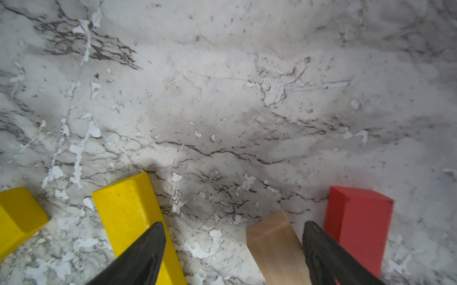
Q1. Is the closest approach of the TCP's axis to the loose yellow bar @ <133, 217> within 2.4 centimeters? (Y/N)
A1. N

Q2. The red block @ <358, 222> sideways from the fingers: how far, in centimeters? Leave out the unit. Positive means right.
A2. +7.6

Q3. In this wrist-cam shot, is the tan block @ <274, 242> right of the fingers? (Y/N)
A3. Y

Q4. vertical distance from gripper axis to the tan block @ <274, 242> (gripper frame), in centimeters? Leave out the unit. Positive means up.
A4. -0.6

